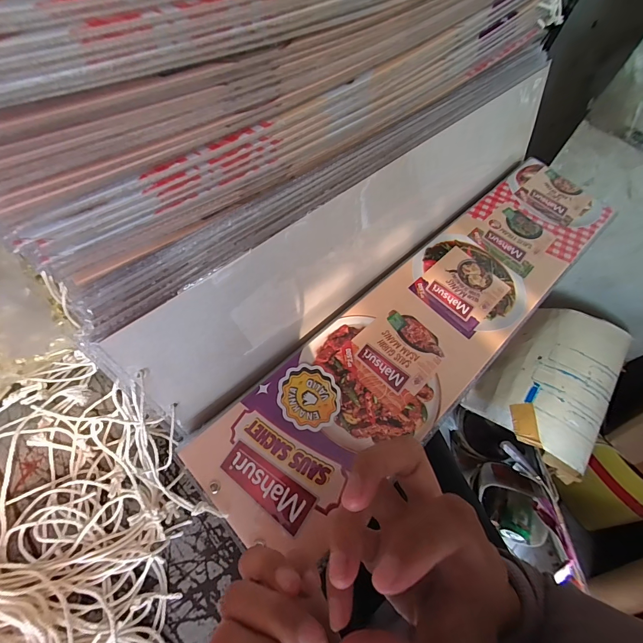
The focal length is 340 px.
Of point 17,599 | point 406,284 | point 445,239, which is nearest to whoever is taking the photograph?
point 17,599

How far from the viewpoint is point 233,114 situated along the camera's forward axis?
21.0 centimetres

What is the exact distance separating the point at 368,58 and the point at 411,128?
0.262 ft

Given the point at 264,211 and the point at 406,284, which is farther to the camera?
the point at 406,284

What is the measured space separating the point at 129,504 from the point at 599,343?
0.914m

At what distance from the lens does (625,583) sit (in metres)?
0.711

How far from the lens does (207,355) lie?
254 millimetres

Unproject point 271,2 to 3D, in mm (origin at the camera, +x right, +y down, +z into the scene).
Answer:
(-25, -160, 169)

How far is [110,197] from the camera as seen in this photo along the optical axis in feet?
0.631

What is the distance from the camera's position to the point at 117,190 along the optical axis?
19.3 centimetres

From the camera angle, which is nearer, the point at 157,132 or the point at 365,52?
the point at 157,132

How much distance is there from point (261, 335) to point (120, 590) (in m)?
0.206

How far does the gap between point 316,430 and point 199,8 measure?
26.5 centimetres

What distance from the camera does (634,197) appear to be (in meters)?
0.669

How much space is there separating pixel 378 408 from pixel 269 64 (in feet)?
0.846

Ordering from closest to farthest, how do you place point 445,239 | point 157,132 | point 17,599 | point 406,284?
point 157,132
point 17,599
point 406,284
point 445,239

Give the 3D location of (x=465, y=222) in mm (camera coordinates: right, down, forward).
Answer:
(170, -117, 400)

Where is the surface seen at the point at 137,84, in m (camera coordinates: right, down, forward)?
(-0.089, -0.115, 0.164)

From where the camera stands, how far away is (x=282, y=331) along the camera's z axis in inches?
11.86

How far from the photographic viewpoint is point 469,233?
39.1cm

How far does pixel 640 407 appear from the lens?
0.709 m

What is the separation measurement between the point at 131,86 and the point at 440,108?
29.1 centimetres
